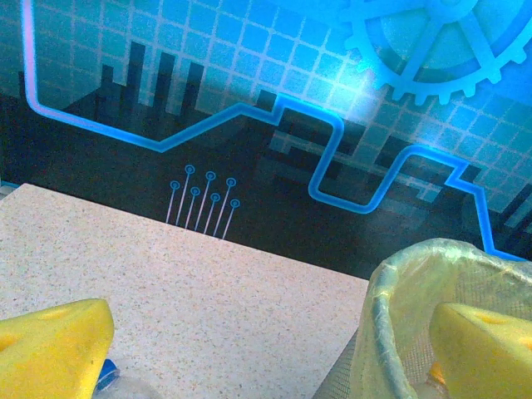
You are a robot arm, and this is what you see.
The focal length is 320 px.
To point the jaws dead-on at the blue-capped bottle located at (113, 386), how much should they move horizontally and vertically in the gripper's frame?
16.0 cm to the left; 24.6 cm down
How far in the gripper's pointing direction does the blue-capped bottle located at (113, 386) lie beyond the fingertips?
roughly 13.4 cm
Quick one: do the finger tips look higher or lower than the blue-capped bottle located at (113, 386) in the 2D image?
higher
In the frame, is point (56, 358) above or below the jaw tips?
below
